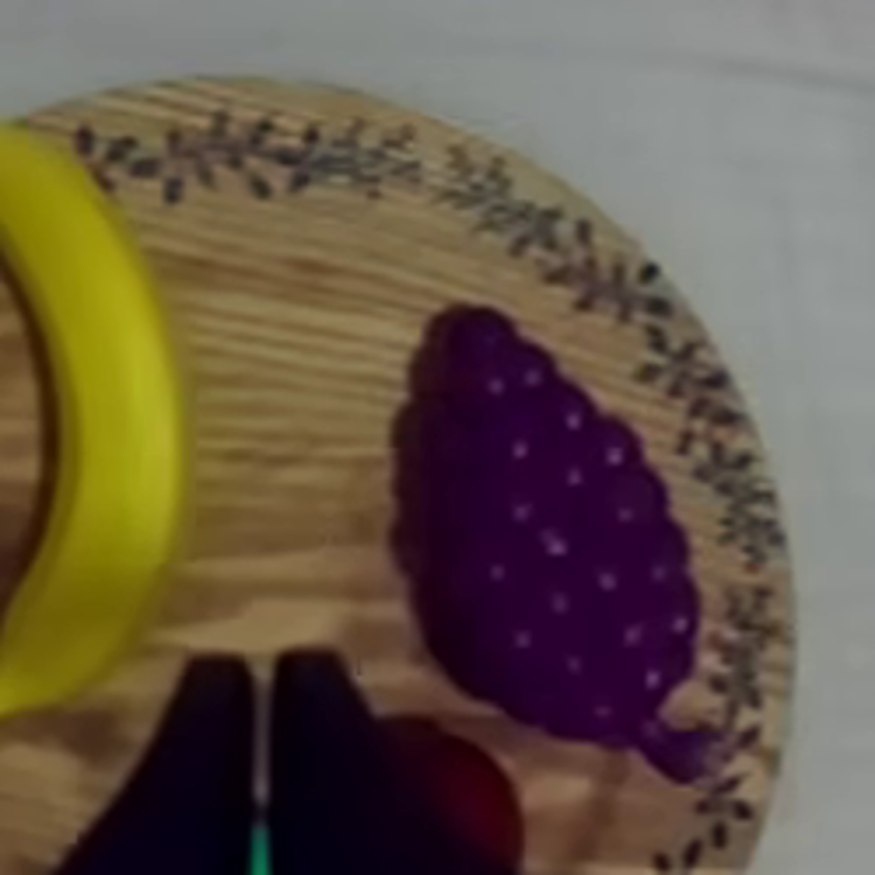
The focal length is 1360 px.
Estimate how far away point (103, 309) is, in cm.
33.0
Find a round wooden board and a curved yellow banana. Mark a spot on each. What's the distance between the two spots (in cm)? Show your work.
Round wooden board: at (330, 215), depth ~ 37.4 cm
Curved yellow banana: at (85, 600), depth ~ 34.0 cm
Gap across the image ~ 12.1 cm
Depth gap = 37.4 - 34.0 = 3.4 cm
Straight-line distance = sqrt(gap across the image**2 + depth gap**2) = sqrt(12.1**2 + 3.4**2) = 12.6 cm
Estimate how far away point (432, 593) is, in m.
0.367
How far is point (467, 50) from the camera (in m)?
0.406
